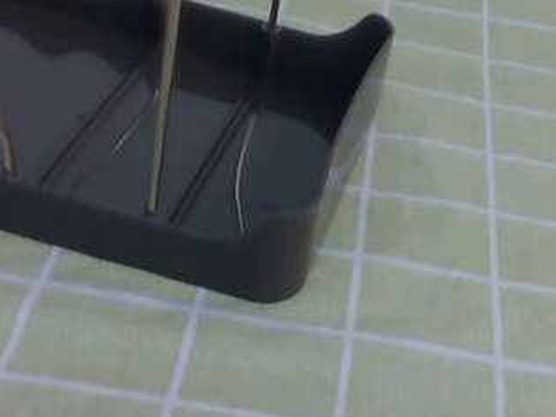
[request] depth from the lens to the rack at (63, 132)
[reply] about 16.1 inches
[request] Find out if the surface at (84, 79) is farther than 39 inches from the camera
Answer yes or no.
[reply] no
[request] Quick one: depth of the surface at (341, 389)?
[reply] about 12.6 inches
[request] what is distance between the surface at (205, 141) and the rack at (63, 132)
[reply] about 2.0 inches
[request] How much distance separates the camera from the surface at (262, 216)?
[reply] about 15.1 inches
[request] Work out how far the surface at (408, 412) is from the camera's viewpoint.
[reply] about 12.5 inches
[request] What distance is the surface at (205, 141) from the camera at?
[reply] about 16.3 inches
